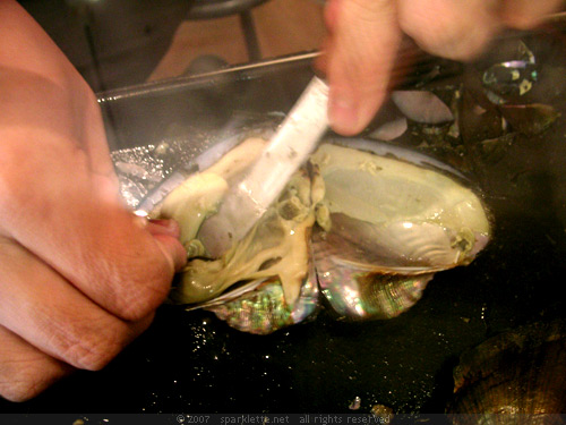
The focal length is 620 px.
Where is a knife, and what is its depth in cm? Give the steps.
Pixel: (268, 171)
Endpoints: (209, 253), (327, 87)
Size in pixels = √((327 − 209)² + (253 − 87)²) = 204 px
Actual size ≈ 10.5 cm
Depth = focal length × actual size ÷ size in pixels = 620 × 10.5 ÷ 204 = 31.9 cm
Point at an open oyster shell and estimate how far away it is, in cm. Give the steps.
Pixel: (327, 236)
Endpoints: (189, 258), (486, 213)
Size in pixels = √((486 − 189)² + (258 − 213)²) = 300 px
Actual size ≈ 15.9 cm
Depth = focal length × actual size ÷ size in pixels = 620 × 15.9 ÷ 300 = 32.9 cm
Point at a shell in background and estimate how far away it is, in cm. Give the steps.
Pixel: (511, 76)
Endpoints: (489, 99), (532, 53)
Size in pixels = √((532 − 489)² + (99 − 53)²) = 63 px
Actual size ≈ 3.7 cm
Depth = focal length × actual size ÷ size in pixels = 620 × 3.7 ÷ 63 = 36.4 cm
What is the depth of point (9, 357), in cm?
25.1
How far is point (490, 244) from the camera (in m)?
0.336
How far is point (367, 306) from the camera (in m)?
0.322
